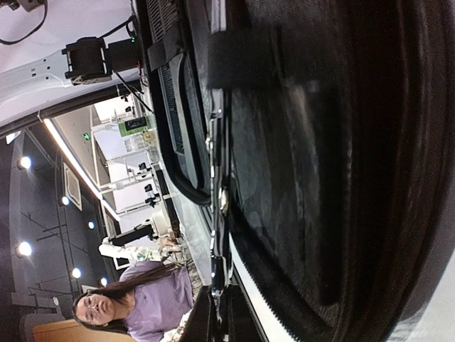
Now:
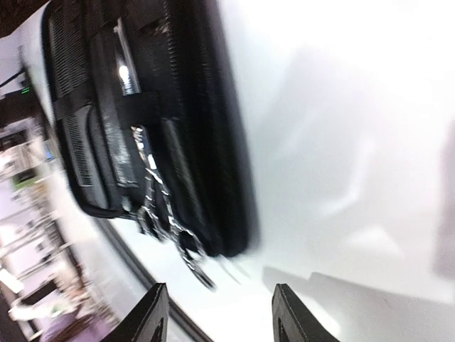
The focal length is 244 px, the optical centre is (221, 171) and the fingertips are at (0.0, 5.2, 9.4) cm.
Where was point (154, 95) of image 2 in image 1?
[272, 37]
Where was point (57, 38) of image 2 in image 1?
out of view
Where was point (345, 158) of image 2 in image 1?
out of view
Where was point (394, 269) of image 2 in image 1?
out of view
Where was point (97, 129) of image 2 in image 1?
[191, 86]
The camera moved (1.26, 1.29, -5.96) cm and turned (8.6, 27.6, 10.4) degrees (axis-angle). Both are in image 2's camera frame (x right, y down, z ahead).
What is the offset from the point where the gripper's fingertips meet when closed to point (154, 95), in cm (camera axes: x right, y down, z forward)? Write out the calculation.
Match in image 1: (272, 37)
Lens distortion: too large to triangulate
Depth ≈ 11.2 cm
Right of the camera ≈ -3.2 cm
Down from the camera ≈ -3.7 cm
Offset = (right, down, depth) − fingertips = (-3.2, -3.7, 11.2) − (0.0, 5.2, 9.4) = (-3.2, -8.9, 1.8) cm
Would closing now pinch that exact spot? no
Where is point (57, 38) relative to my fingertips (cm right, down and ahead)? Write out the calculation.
Match in image 1: out of view, so can't triangulate
Depth ≈ 16.8 cm
Right of the camera ≈ -15.2 cm
Down from the camera ≈ -12.3 cm
Offset = (right, down, depth) − fingertips = (-15.2, -12.3, 16.8) − (0.0, 5.2, 9.4) = (-15.2, -17.5, 7.4) cm
Would closing now pinch that exact spot? no
